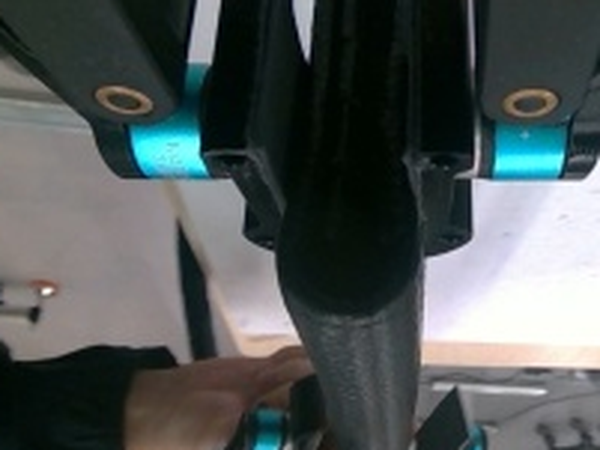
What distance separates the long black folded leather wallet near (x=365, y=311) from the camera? approx. 81 millimeters
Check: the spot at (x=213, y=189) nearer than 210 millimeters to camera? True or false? false
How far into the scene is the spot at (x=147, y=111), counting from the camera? approx. 79 millimeters
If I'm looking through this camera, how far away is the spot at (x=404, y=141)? approx. 83 millimeters
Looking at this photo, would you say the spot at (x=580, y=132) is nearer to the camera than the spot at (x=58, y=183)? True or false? true
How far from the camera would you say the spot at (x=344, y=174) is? approx. 86 millimeters
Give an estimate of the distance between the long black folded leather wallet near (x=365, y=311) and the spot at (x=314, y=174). approx. 19 millimeters
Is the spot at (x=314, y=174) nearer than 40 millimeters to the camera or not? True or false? false
